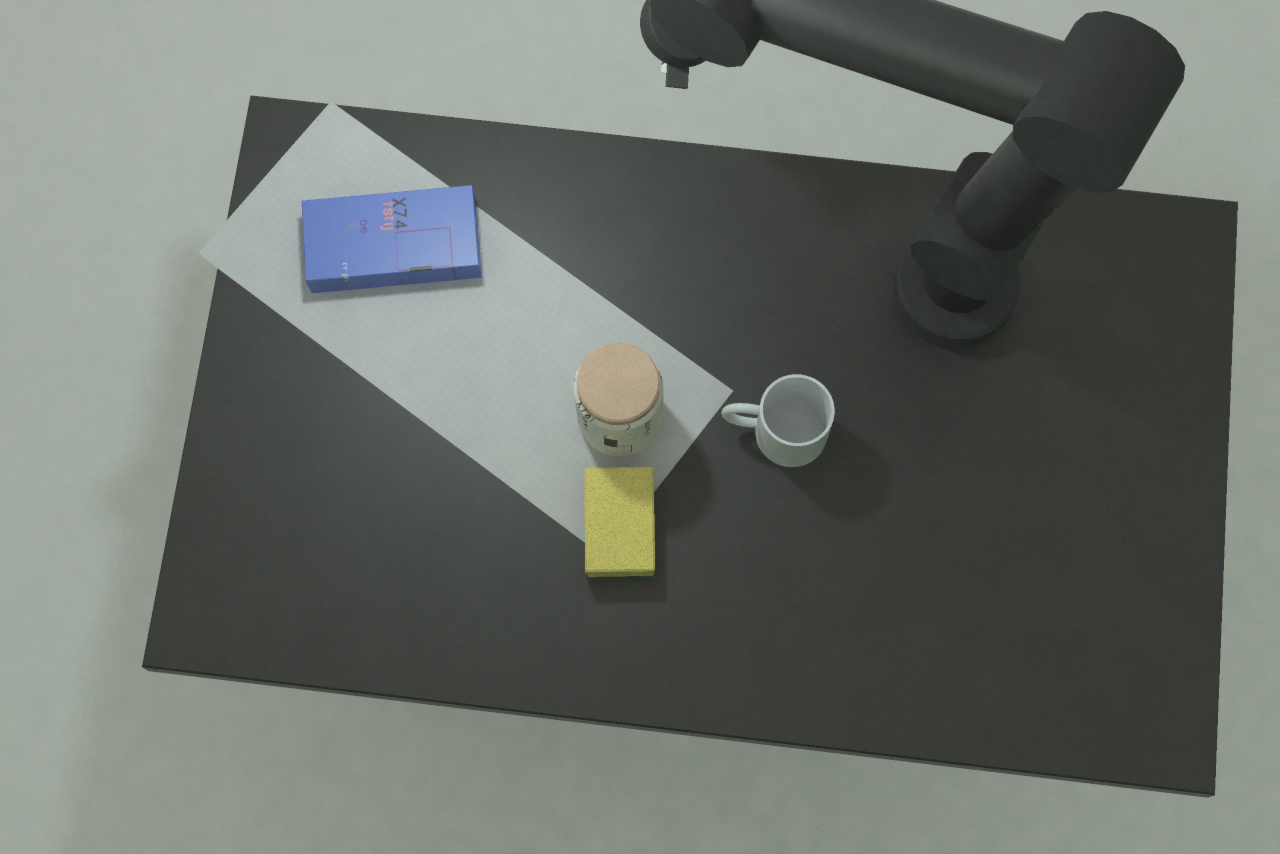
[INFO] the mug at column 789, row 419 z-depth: 2.01 m
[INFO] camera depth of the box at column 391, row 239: 2.03 m
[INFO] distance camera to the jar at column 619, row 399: 1.89 m
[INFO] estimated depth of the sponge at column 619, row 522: 1.95 m
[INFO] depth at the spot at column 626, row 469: 1.96 m
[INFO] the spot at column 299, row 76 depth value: 2.81 m
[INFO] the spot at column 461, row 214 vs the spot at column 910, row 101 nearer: the spot at column 461, row 214
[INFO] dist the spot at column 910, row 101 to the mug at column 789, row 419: 0.94 m
